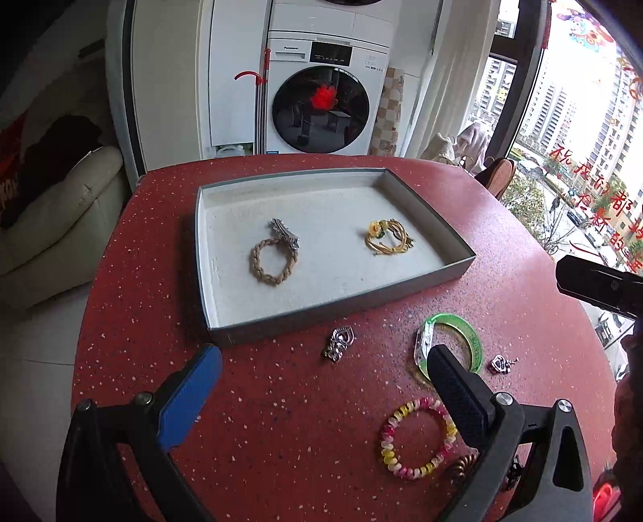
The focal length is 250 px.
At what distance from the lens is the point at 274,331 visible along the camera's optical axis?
0.195 m

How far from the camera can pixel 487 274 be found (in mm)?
296

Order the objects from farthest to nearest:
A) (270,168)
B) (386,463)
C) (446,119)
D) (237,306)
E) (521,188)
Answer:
1. (521,188)
2. (446,119)
3. (270,168)
4. (237,306)
5. (386,463)

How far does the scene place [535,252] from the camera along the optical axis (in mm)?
361

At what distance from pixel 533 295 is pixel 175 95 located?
1.134 metres

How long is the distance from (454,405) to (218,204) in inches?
13.13

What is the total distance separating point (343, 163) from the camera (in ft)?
1.474

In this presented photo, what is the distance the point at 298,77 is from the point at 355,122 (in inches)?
15.86

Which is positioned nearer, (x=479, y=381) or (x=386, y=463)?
(x=479, y=381)

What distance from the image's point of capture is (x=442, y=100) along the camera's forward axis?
90.8 cm

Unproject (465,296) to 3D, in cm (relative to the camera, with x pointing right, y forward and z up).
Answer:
(17.0, 26.3, -2.6)

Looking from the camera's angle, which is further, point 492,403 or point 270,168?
point 270,168

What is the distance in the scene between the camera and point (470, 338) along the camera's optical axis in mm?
216

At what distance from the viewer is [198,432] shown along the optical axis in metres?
0.141

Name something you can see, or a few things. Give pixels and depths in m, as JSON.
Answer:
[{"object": "red table", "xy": [281, 422], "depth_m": 0.159}]

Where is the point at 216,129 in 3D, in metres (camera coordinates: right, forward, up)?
(-0.540, 1.011, 0.732)

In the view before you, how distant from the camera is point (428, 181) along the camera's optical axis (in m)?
0.456

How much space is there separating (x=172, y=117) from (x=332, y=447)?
104.0cm
